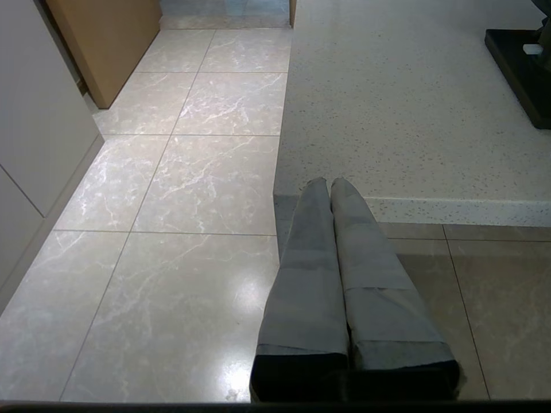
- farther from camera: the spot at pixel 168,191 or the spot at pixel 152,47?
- The spot at pixel 152,47
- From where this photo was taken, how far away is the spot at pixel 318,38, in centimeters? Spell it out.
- Sixty-one centimetres
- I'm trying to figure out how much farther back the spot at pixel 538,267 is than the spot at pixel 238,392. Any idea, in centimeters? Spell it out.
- Nineteen centimetres
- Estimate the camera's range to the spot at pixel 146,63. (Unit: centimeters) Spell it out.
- Two hundred thirty-five centimetres
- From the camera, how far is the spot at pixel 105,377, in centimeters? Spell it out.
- One hundred nine centimetres
